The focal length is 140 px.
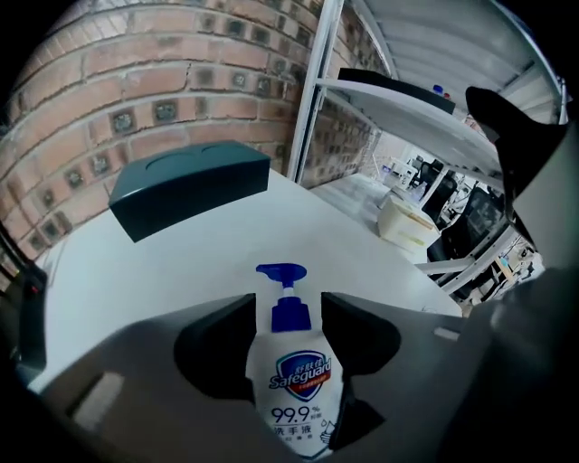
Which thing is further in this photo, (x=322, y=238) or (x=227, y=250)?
(x=322, y=238)

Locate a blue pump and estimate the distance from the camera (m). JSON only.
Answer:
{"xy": [282, 271], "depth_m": 0.118}

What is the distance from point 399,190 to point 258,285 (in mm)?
874

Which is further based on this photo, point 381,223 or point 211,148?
point 381,223

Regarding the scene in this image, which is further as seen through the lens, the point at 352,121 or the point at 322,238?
the point at 352,121

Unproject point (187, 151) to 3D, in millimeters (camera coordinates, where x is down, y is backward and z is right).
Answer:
(-136, -191, -178)

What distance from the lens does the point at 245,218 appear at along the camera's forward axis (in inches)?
7.62

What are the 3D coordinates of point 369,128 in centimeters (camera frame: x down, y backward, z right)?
(-69.7, -75.1, 57.0)

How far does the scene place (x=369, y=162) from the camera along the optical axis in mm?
995

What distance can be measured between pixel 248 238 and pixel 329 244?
4.36 inches

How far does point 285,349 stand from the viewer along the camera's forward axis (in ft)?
0.31

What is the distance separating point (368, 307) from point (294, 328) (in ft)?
0.17

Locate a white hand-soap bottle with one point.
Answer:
(298, 384)

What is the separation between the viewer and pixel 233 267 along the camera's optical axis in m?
0.14

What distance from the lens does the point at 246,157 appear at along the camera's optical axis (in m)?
0.20

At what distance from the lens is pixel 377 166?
3.122 feet

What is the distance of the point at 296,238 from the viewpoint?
0.603 feet

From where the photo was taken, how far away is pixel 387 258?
18.4cm

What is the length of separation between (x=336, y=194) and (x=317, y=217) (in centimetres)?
44.0
